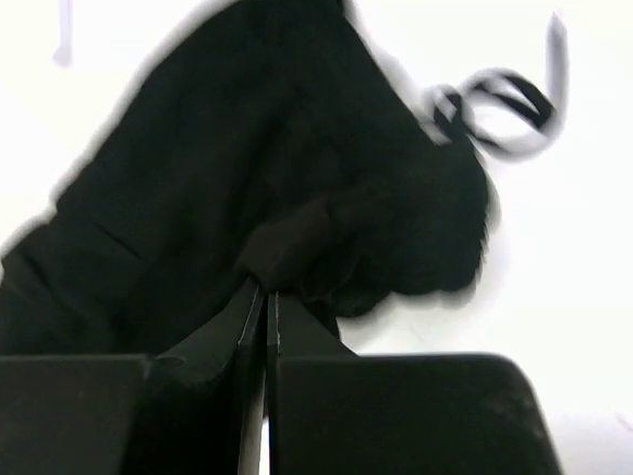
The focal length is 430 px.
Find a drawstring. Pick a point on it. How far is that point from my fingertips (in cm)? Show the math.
Where the fingertips would meet: pixel (271, 279), depth ≈ 14.9 cm
Drawstring: pixel (544, 111), depth ≈ 22.5 cm
Forward = object depth - fingertip depth = 22.5 - 14.9 = 7.6 cm
Right of the fingertips ≈ 14.1 cm
Down from the fingertips ≈ -7.8 cm
Distance = √(forward² + right² + down²) = √(7.6² + 14.1² + (-7.8)²) = 17.8 cm
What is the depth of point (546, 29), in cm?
21.4
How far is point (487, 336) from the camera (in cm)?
27.4
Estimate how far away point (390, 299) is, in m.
0.270
